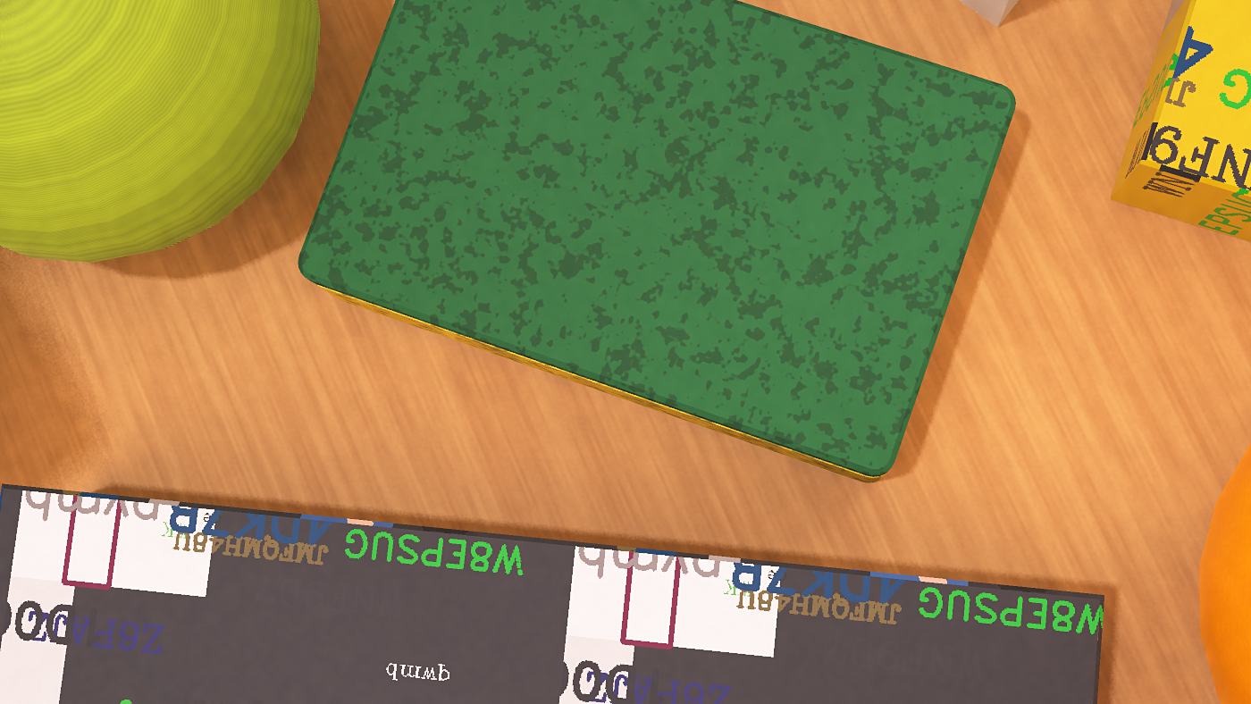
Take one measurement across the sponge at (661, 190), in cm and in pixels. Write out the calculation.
Physical size ≈ 11.1 cm
Endpoints: (361, 88), (953, 290)
Size in pixels = √((953 - 361)² + (290 - 88)²) = 626 px
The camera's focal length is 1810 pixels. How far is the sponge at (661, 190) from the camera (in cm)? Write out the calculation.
Depth = focal length · physical size / size in pixels = 1810 · 11.1 / 626 = 32.1 cm
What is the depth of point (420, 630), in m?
0.30
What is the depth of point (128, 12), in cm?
28.4
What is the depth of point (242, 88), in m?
0.30
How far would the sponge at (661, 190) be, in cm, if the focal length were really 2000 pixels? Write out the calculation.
Depth = focal length · physical size / size in pixels = 2000 · 11.1 / 626 = 35.5 cm
